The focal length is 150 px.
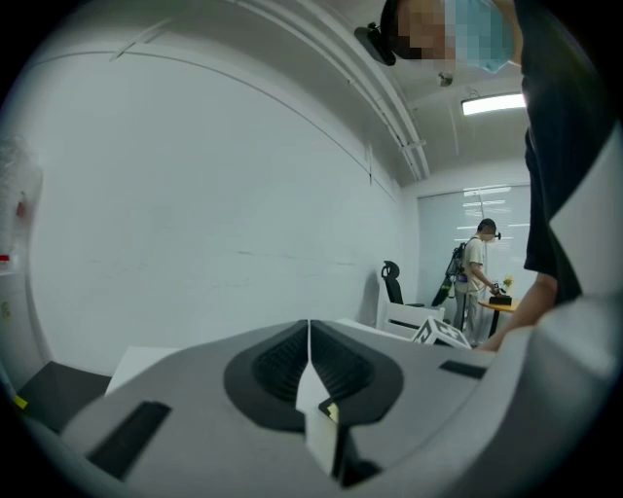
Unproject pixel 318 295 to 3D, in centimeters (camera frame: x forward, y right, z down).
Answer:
(101.3, 5.2, 32.5)

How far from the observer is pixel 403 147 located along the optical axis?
1.58m

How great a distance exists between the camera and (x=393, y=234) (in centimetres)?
204.9

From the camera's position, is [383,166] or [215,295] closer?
[215,295]

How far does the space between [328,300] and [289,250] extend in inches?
20.16

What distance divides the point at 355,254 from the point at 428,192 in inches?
84.58

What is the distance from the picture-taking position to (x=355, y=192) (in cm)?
136.3

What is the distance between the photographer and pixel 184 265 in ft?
1.66

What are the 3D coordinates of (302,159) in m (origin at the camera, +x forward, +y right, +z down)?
(0.927, -0.065, -0.633)

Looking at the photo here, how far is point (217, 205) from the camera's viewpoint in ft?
1.96

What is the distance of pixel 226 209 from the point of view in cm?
62.6

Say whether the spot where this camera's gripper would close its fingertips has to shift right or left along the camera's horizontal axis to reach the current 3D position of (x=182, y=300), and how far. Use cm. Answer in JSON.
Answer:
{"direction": "left", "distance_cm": 55.8}

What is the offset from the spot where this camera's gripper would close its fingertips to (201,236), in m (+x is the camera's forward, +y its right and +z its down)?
(0.443, -0.492, -0.109)

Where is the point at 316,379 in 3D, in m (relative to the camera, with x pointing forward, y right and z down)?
(0.295, 0.013, 0.326)

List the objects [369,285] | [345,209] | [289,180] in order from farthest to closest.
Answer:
[369,285] > [345,209] > [289,180]

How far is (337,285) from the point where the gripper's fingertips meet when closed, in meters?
1.09

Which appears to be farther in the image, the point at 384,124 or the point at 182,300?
the point at 384,124

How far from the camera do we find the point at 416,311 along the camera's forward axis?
0.71 m

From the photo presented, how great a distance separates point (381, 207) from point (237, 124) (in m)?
1.75

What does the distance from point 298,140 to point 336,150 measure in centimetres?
44.8

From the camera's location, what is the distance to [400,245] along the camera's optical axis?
7.536ft

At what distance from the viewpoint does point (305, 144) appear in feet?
3.10

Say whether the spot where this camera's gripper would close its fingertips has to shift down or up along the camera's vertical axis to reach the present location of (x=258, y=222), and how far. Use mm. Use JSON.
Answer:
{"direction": "up", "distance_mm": 197}

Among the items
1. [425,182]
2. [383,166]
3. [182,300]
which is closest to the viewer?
[182,300]

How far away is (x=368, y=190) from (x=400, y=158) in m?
1.99

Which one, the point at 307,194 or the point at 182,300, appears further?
the point at 307,194

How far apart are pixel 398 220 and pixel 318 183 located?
6.103ft
